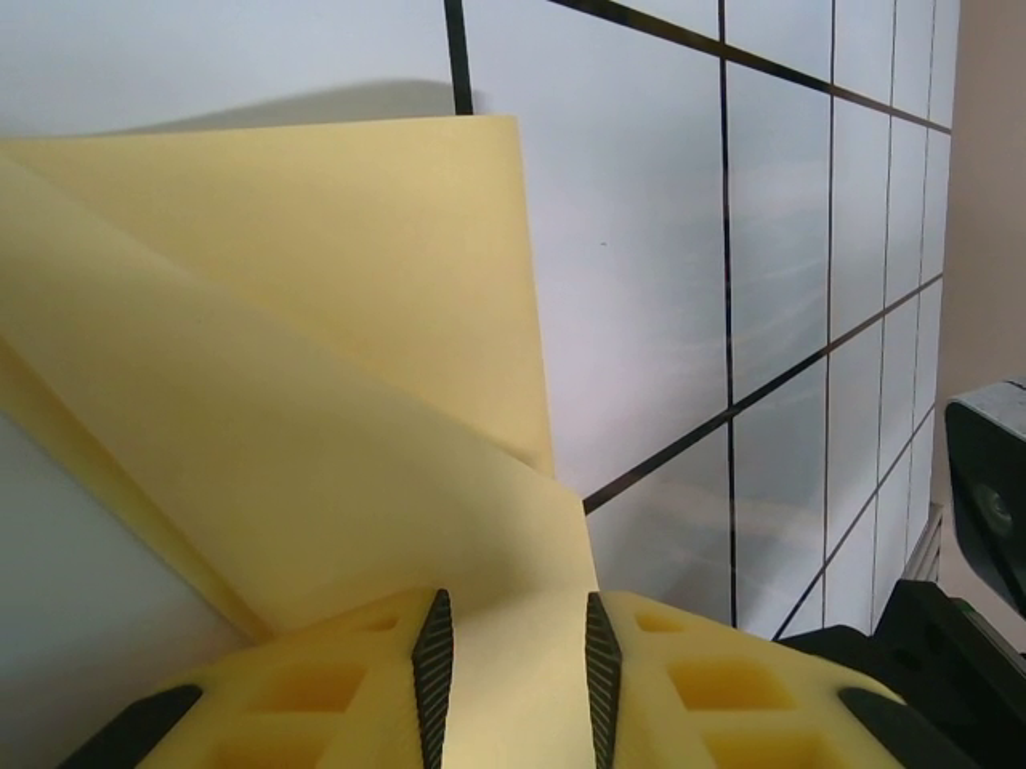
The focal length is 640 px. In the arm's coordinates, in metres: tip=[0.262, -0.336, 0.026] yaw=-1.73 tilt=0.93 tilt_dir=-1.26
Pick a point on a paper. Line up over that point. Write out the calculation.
Paper: at (321, 401)
Spot straight below the gripper: (461, 597)
Gap right in the image ≈ -0.024 m
Gap up in the image ≈ 0.034 m
Image right, in the arm's axes = (cos(yaw), sin(yaw)) = (cos(-1.73), sin(-1.73)) = (-0.159, -0.987)
Image up, in the arm's axes = (-sin(yaw), cos(yaw)) = (0.987, -0.159)
Move = gap right * image right + gap up * image up = -0.024 * (-0.159, -0.987) + 0.034 * (0.987, -0.159) = (0.037, 0.018) m
Target = tip + move = (0.262, -0.336) + (0.037, 0.018) = (0.299, -0.318) m
Length of the move = sqrt(0.037^2 + 0.018^2) = 0.041 m
Lined up already (within 0.02 m)? 0.041 >= 0.02, so no
